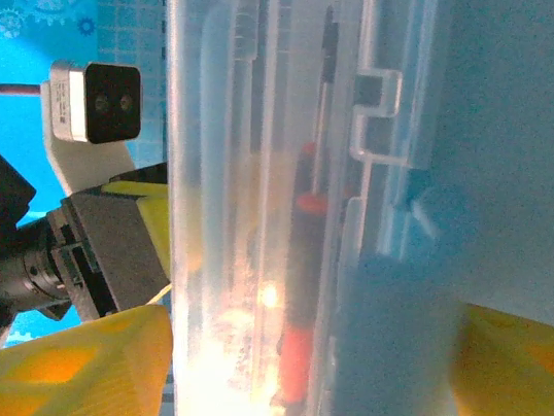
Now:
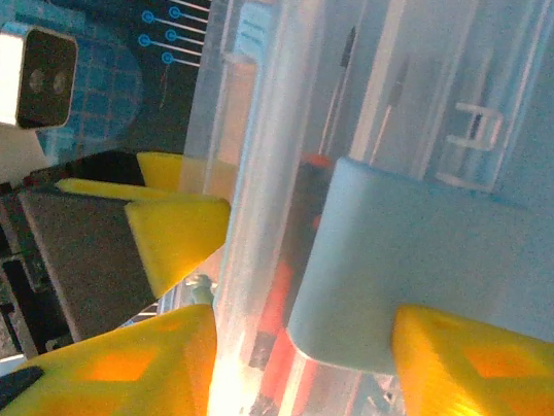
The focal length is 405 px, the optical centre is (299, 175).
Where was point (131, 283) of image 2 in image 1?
[145, 262]
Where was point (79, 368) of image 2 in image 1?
on the gripper
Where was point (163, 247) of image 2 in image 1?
[167, 230]
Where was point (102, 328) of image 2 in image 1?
[131, 300]
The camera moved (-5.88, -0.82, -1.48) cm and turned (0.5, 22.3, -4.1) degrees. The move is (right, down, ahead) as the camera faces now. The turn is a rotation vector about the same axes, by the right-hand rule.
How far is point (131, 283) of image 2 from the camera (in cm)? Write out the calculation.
Same point in image 1: (145, 262)
Lens distortion: small
Corrected for the turn = (145, 262) rotated by (-0.5, -22.3, 4.1) degrees = (-90, 270)
Parallax in x = -90 - 131 = -221 px
Pixels from centre = -90 - 299 = -389 px
Depth = (focal length × move right - pixels from centre × move ahead) / parallax = (405 × (-5.88) - (-389) × (-1.48)) / (-221) = (-2381.4 - 575.72) / (-221) = -2957.12 / (-221) = 13.4 cm
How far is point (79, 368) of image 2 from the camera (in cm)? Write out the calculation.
Same point in image 1: it moves with the camera, so can't triangulate
Depth by eye ≈ 6.5 cm
